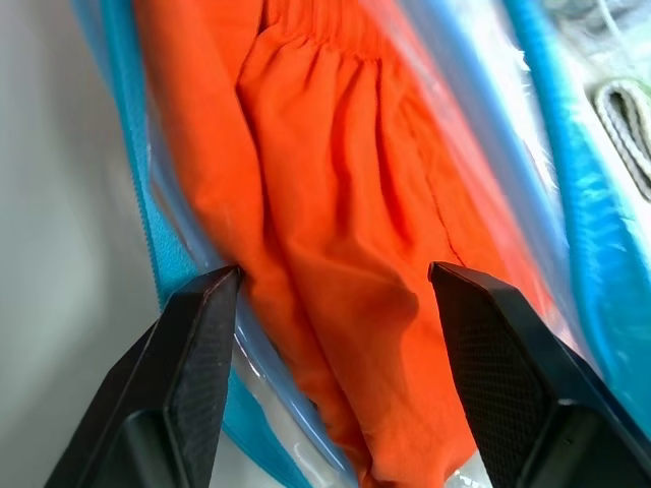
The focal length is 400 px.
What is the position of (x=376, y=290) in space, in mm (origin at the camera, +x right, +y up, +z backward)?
(15, -12, -103)

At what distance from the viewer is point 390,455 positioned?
100 millimetres

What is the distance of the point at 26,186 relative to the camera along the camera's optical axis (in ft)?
0.348

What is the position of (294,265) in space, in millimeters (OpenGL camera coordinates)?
(-6, -5, -99)

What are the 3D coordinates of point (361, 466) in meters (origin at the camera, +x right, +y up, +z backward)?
(0.011, -0.058, -0.104)

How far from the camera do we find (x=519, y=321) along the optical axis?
68 mm

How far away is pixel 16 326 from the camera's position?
0.095 m

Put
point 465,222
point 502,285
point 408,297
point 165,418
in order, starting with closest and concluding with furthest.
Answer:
point 165,418 → point 502,285 → point 408,297 → point 465,222

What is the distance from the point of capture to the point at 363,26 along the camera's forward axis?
5.42 inches

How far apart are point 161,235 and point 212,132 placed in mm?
27

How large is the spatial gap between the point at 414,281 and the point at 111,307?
0.081m

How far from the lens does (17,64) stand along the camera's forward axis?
11.3 cm

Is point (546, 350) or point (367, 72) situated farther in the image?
point (367, 72)

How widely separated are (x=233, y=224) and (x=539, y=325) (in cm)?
6.6

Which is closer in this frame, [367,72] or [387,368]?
[387,368]

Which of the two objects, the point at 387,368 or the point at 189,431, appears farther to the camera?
the point at 387,368

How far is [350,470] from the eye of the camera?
10.6cm

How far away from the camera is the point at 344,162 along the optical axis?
114 mm

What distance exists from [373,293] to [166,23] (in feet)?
0.258

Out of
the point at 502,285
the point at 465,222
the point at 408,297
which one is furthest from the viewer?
the point at 465,222

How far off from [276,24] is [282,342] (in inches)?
3.63

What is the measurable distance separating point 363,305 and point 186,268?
0.145 ft

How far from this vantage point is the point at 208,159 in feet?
0.301
